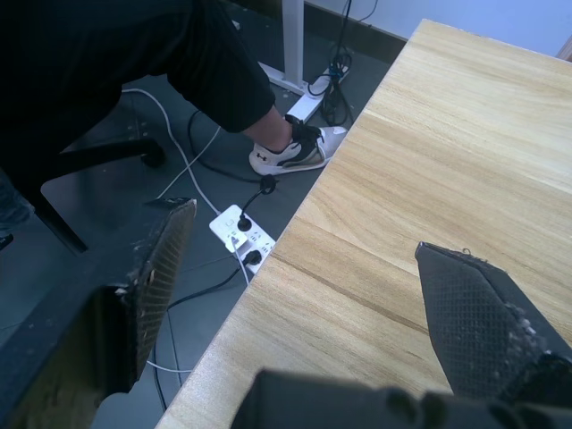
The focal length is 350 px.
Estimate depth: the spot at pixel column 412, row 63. 24.3 centimetres
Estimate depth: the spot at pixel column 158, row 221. 7.6 centimetres
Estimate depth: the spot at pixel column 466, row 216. 18.1 centimetres
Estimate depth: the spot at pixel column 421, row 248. 10.6 centimetres
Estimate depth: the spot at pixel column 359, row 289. 17.1 centimetres
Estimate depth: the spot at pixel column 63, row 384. 6.3 centimetres
